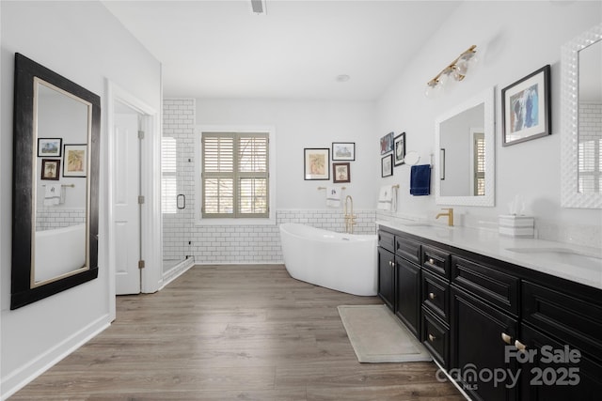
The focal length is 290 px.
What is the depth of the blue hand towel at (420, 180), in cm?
332.4
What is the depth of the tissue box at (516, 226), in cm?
190.5
